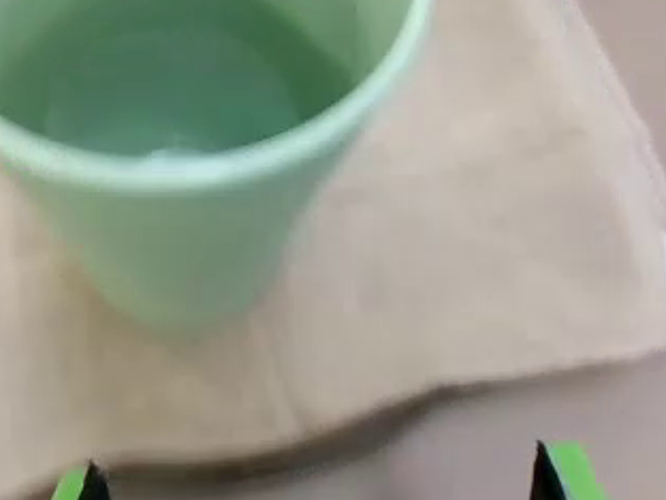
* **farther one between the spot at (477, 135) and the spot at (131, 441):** the spot at (477, 135)
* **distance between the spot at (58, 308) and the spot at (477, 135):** 6 inches
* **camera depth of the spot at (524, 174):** 11 inches
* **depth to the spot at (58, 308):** 10 inches
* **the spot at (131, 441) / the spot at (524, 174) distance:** 7 inches
